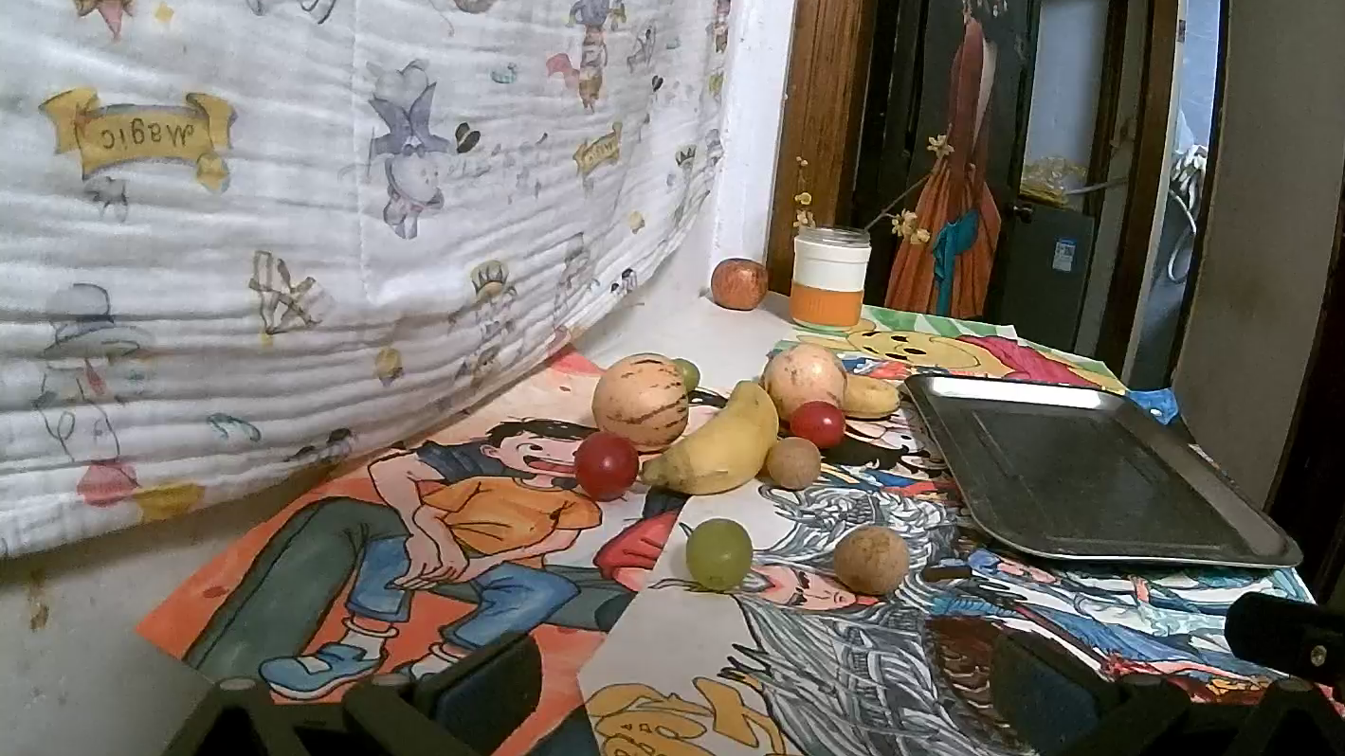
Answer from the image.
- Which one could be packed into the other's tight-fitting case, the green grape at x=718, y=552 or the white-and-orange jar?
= the green grape
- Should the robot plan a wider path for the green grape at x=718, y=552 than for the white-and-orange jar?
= no
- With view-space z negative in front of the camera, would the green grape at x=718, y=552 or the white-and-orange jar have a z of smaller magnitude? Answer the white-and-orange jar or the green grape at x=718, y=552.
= the green grape
